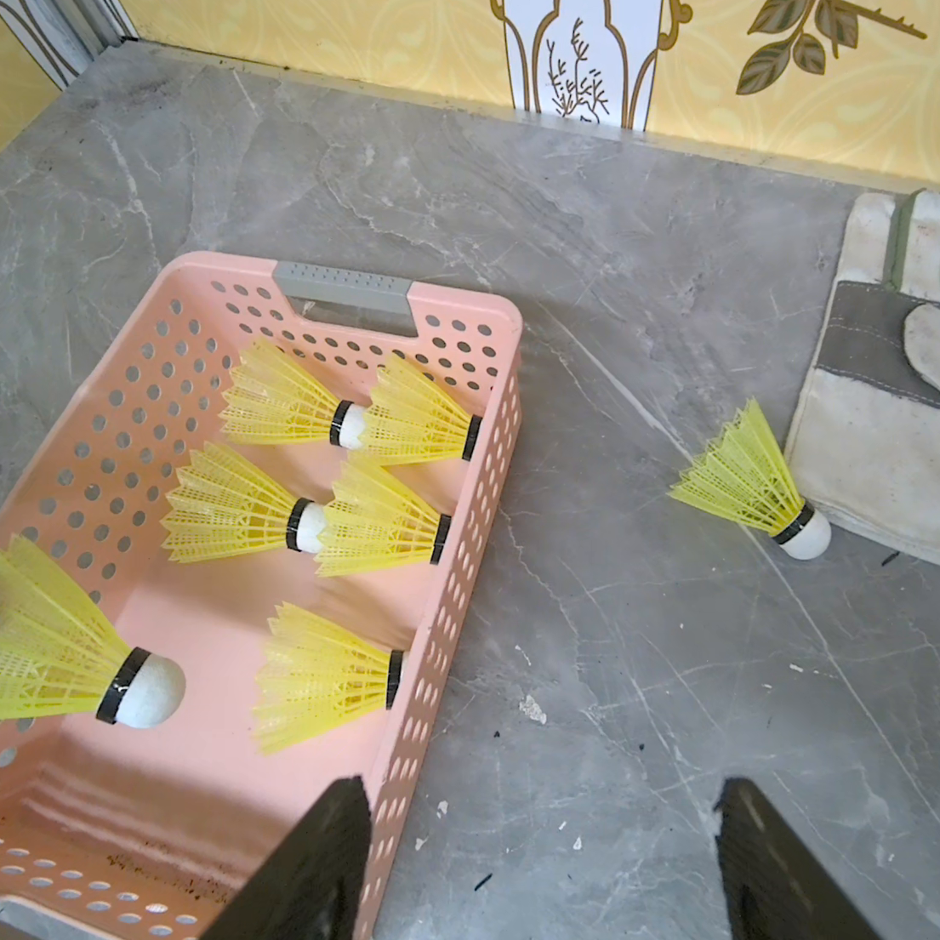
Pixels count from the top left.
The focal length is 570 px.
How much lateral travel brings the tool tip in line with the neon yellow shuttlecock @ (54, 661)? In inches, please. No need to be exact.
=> left 7 in
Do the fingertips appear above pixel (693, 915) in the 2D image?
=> yes
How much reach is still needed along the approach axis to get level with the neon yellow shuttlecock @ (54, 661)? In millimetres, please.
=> 101 mm
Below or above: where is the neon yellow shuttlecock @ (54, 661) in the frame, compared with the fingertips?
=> above
